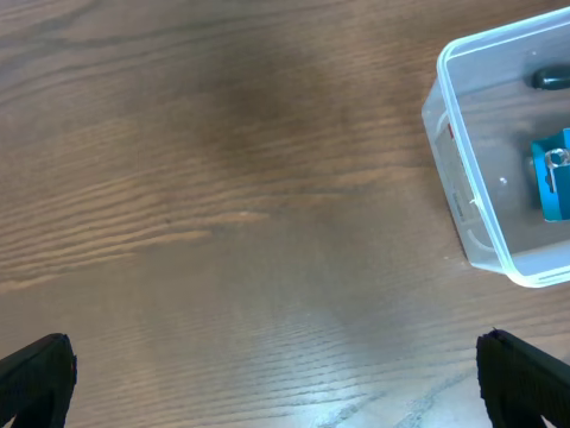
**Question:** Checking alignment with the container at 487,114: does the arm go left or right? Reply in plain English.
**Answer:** Relative to the end effector, the container at 487,114 falls on the right.

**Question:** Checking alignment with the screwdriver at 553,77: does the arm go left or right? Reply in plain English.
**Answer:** Relative to the end effector, the screwdriver at 553,77 falls on the right.

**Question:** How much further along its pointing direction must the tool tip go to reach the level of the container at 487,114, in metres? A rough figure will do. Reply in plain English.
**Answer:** To be level with the container at 487,114, the gripper must still advance 0.31 m.

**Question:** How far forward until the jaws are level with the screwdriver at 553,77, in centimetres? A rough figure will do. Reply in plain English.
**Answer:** The axial distance from the jaws to the screwdriver at 553,77 is 30 cm.

